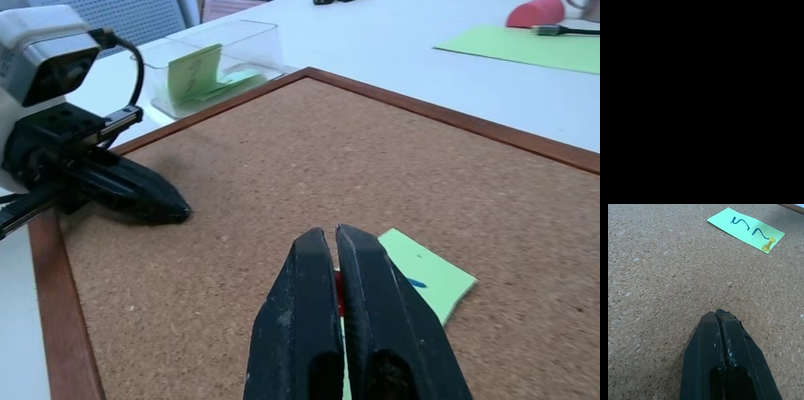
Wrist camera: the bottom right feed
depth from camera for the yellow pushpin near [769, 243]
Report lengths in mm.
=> Approximately 168 mm.
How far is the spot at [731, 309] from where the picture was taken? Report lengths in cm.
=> The depth is 11.2 cm.
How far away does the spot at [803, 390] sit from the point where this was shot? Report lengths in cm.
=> Roughly 8.7 cm.
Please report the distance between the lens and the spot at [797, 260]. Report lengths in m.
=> 0.160 m.
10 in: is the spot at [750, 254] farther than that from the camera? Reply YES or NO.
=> NO
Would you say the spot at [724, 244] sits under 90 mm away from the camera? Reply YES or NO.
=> NO
